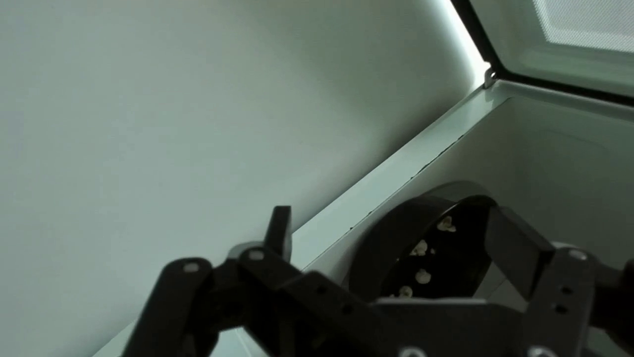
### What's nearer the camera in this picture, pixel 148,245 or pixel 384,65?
pixel 148,245

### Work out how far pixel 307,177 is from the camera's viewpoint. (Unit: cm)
about 34.8 centimeters

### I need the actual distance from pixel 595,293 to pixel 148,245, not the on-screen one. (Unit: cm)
about 27.8 centimeters

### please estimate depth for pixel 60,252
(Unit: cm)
about 24.7 centimeters

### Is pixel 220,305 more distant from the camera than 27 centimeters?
no

